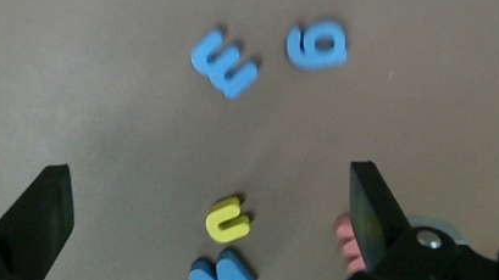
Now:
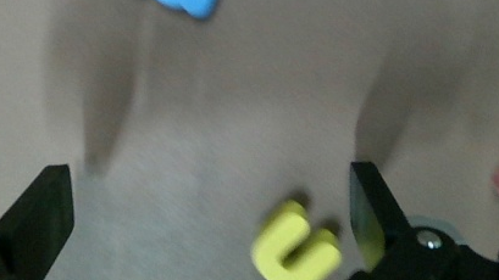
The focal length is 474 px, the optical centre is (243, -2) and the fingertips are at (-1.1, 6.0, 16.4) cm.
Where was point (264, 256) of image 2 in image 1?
[211, 221]
